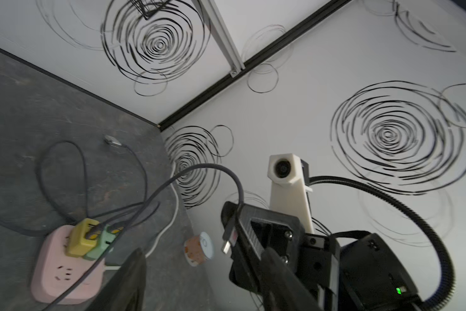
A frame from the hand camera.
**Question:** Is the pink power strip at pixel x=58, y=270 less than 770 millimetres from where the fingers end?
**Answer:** yes

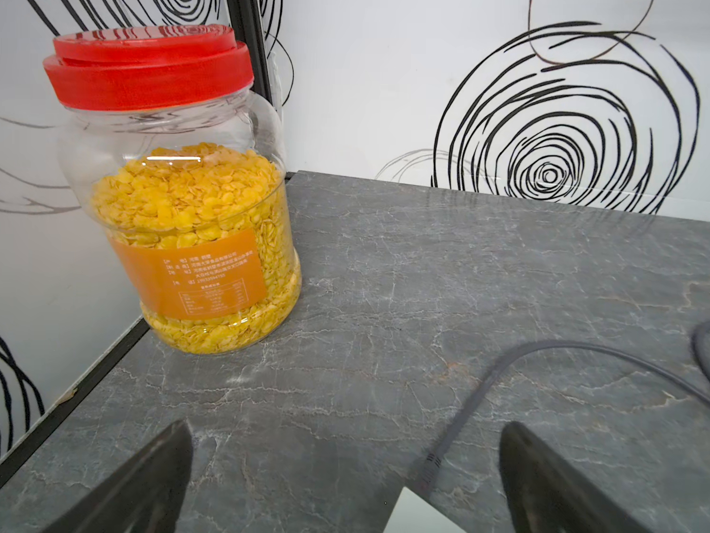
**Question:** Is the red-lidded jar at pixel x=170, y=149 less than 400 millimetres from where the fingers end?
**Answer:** yes

